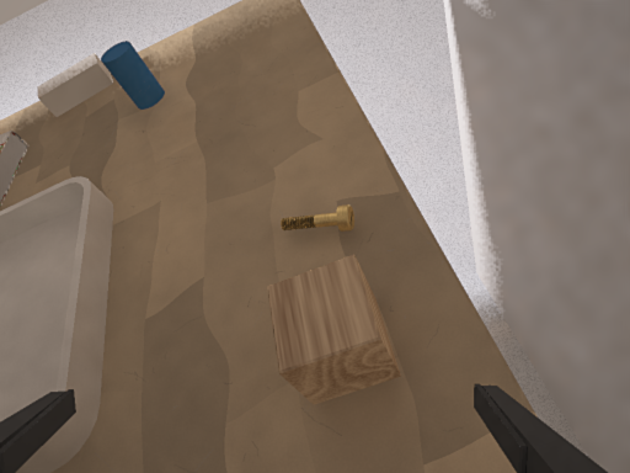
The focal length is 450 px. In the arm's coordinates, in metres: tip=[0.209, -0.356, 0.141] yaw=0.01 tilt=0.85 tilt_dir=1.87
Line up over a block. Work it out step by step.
Block: at (330, 331)
Spot straight below the gripper: (358, 463)
Error right in the picture ≈ 0.002 m
Error up in the picture ≈ 0.041 m
Picture right, in the arm's axes = (cos(yaw), sin(yaw)) = (cos(0.01), sin(0.01)) = (1.000, 0.010)
Picture up, in the arm's axes = (-sin(yaw), cos(yaw)) = (-0.010, 1.000)
Move = error right × picture right + error up × picture up = 0.002 × (1.000, 0.010) + 0.041 × (-0.010, 1.000) = (0.002, 0.041) m
Goal = tip + move = (0.209, -0.356) + (0.002, 0.041) = (0.211, -0.315) m
Length of the move = √(0.002² + 0.041²) = 0.041 m
Lined up before the move (within 0.02 m)? 0.041 ≥ 0.02, so no
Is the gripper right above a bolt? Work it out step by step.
Bolt: at (322, 221)
Spot straight below the gripper: (358, 463)
Error right in the picture ≈ -0.010 m
Error up in the picture ≈ 0.129 m
Picture right, in the arm's axes = (cos(yaw), sin(yaw)) = (cos(0.01), sin(0.01)) = (1.000, 0.010)
Picture up, in the arm's axes = (-sin(yaw), cos(yaw)) = (-0.010, 1.000)
Move = error right × picture right + error up × picture up = -0.010 × (1.000, 0.010) + 0.129 × (-0.010, 1.000) = (-0.011, 0.129) m
Goal = tip + move = (0.209, -0.356) + (-0.011, 0.129) = (0.198, -0.227) m
Length of the move = √((-0.011)² + 0.129²) = 0.129 m
Lined up (within 0.02 m)? 0.129 ≥ 0.02, so no
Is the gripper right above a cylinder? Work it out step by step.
Cylinder: at (133, 74)
Spot straight below the gripper: (358, 463)
Error right in the picture ≈ -0.183 m
Error up in the picture ≈ 0.334 m
Picture right, in the arm's axes = (cos(yaw), sin(yaw)) = (cos(0.01), sin(0.01)) = (1.000, 0.010)
Picture up, in the arm's axes = (-sin(yaw), cos(yaw)) = (-0.010, 1.000)
Move = error right × picture right + error up × picture up = -0.183 × (1.000, 0.010) + 0.334 × (-0.010, 1.000) = (-0.186, 0.332) m
Goal = tip + move = (0.209, -0.356) + (-0.186, 0.332) = (0.023, -0.024) m
Length of the move = √((-0.186)² + 0.332²) = 0.381 m
Lined up (within 0.02 m)? 0.381 ≥ 0.02, so no
